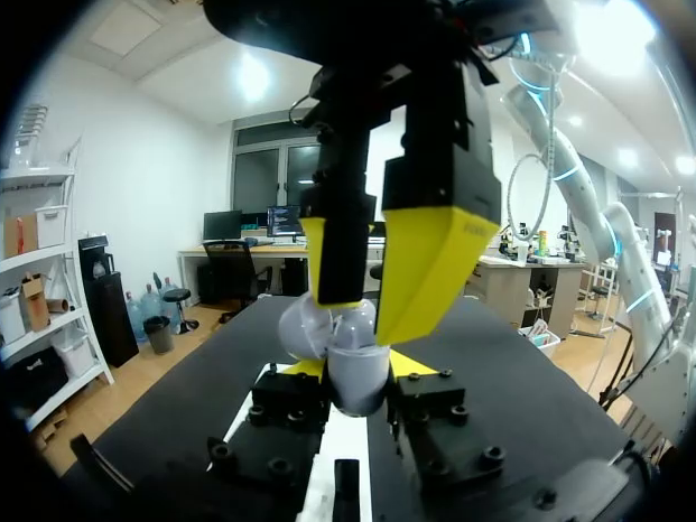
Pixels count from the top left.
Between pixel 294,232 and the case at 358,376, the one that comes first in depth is the case at 358,376.
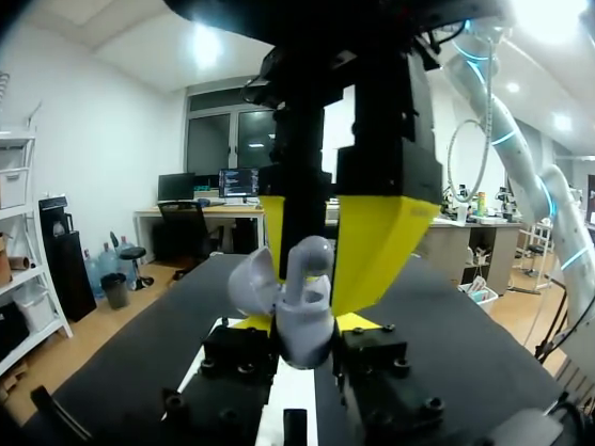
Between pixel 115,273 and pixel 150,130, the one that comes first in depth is pixel 115,273.
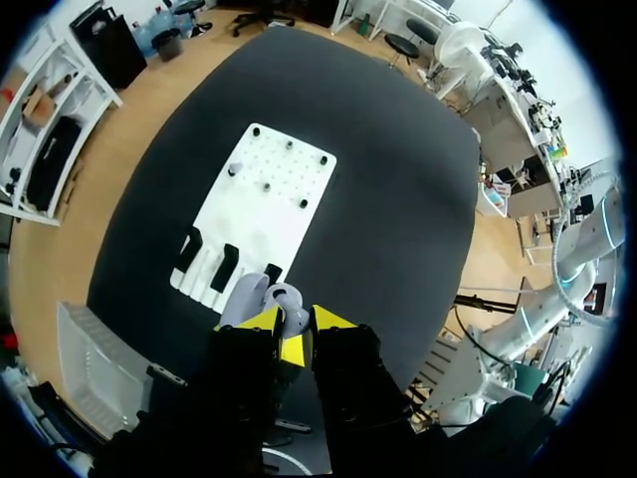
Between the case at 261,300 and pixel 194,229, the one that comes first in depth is the case at 261,300.
